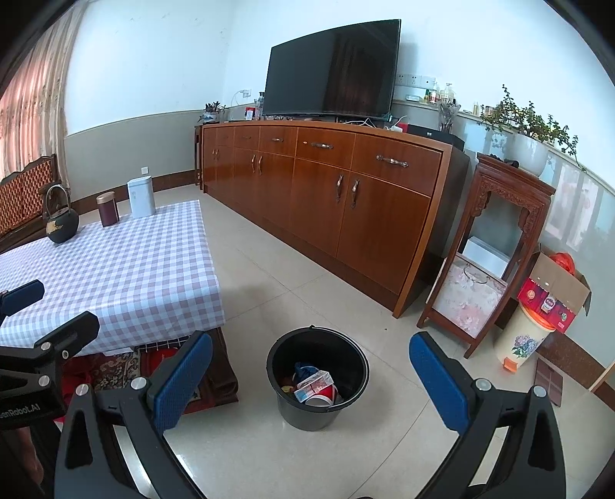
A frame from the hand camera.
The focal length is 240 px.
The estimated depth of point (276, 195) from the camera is 1.397 meters.
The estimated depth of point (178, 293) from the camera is 0.355 meters.
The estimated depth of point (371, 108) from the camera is 1.019 meters.
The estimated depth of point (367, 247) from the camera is 1.025 meters.
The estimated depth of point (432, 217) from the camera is 0.758 meters.
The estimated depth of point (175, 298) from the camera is 0.352 meters.
